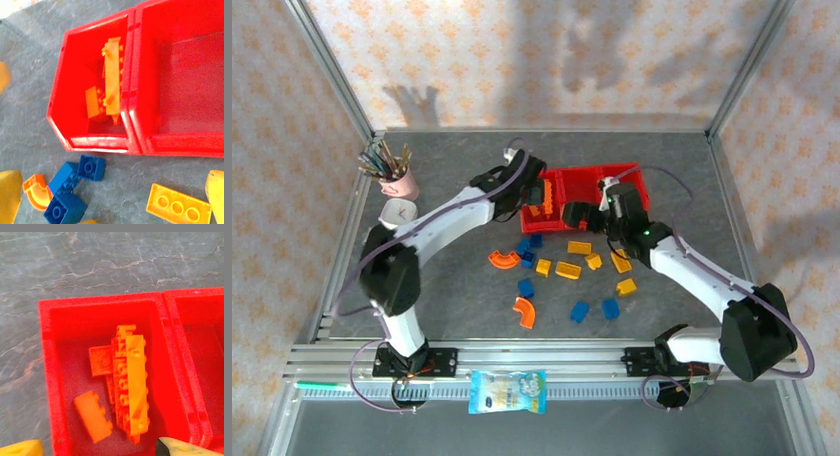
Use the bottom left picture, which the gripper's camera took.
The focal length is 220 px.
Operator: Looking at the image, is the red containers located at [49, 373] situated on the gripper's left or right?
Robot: left
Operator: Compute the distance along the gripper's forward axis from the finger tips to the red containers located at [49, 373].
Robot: around 9.2 cm
